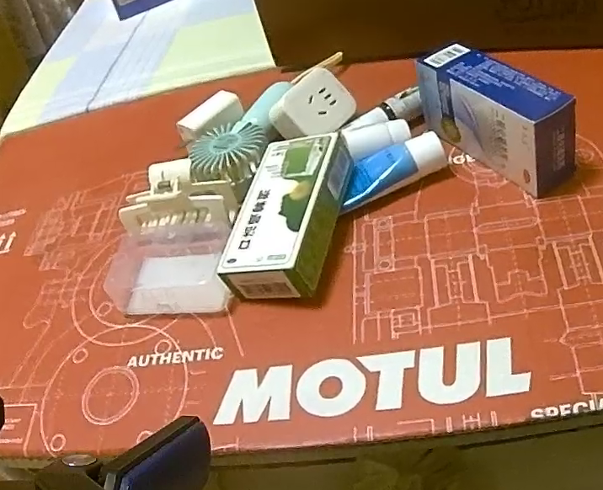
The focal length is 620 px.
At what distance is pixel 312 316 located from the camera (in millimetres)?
378

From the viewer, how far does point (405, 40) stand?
1.775 ft

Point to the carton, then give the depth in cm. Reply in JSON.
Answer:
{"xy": [501, 116], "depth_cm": 37.6}

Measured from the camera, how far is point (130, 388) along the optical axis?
38.0cm

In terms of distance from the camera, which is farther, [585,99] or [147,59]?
[147,59]

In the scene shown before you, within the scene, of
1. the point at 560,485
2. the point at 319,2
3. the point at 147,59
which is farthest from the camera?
the point at 147,59

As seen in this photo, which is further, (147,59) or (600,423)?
(147,59)

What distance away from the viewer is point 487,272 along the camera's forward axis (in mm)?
364

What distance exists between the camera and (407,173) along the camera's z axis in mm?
418

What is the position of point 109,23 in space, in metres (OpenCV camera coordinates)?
(-0.274, -0.304, 0.809)

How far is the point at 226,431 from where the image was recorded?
34.0 cm

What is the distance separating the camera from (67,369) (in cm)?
40.5

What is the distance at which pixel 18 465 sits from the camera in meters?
0.37

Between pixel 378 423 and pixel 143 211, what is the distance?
235 mm

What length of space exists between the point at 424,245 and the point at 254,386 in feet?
0.45

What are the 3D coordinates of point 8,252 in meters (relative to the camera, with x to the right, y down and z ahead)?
(-0.263, 0.004, 0.520)

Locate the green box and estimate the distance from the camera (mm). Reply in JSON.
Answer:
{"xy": [282, 217], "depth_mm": 390}

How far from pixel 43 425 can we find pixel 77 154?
0.994 feet

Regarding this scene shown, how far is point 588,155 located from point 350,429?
254mm
